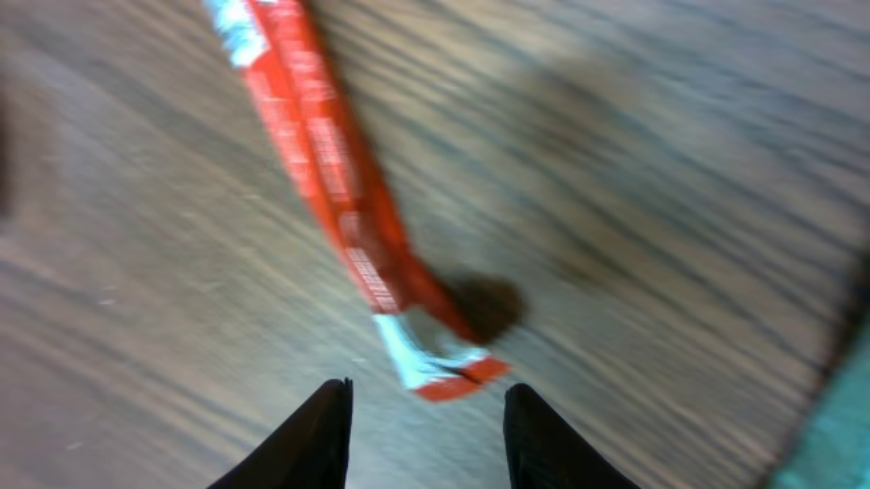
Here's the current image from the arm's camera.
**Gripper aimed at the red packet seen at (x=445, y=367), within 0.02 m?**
Yes.

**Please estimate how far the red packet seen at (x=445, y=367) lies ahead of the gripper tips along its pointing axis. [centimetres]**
2 cm.

